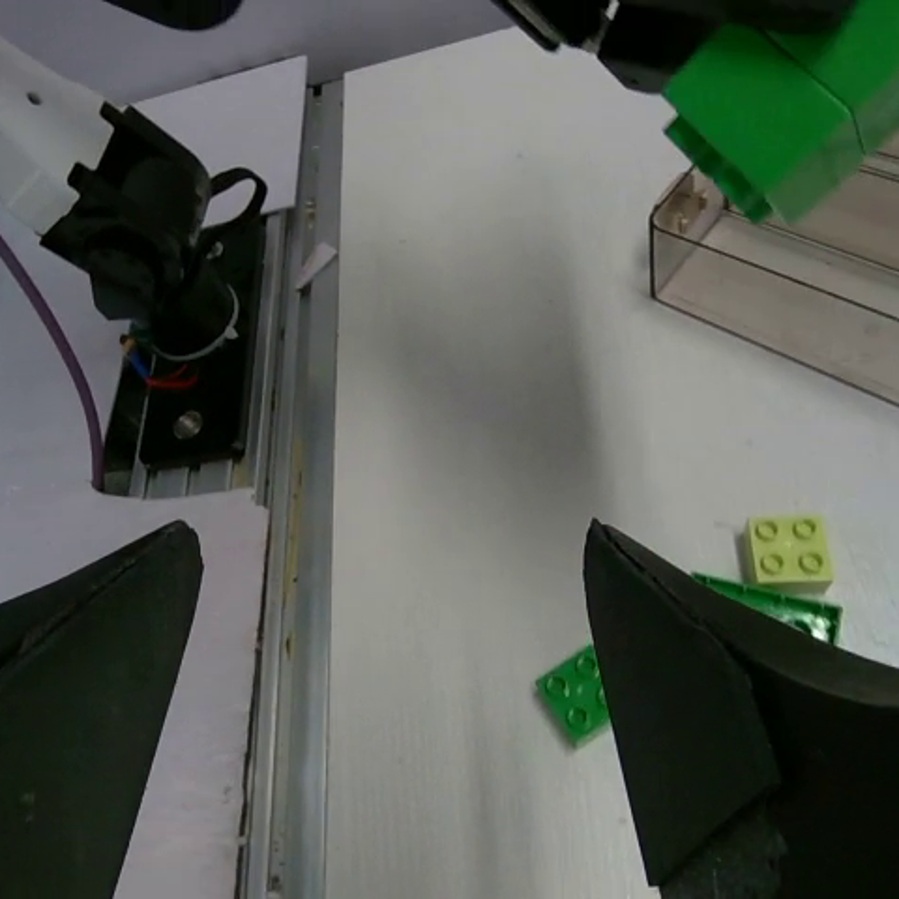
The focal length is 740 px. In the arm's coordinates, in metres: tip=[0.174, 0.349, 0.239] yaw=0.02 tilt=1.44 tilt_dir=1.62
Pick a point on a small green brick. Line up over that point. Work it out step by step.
Small green brick: pixel (574, 692)
Where the gripper would land: (521, 744)
Offset right in the picture ≈ 0.026 m
Offset up in the picture ≈ 0.017 m
Picture right, in the arm's axes = (cos(yaw), sin(yaw)) = (cos(0.02), sin(0.02)) = (1.000, 0.020)
Picture up, in the arm's axes = (-sin(yaw), cos(yaw)) = (-0.020, 1.000)
Move = offset right × picture right + offset up × picture up = 0.026 × (1.000, 0.020) + 0.017 × (-0.020, 1.000) = (0.026, 0.018) m
Target = tip + move = (0.174, 0.349) + (0.026, 0.018) = (0.200, 0.367) m
Length of the move = √(0.026² + 0.018²) = 0.032 m
Lined up to begin with (within 0.02 m)? 0.032 ≥ 0.02, so no
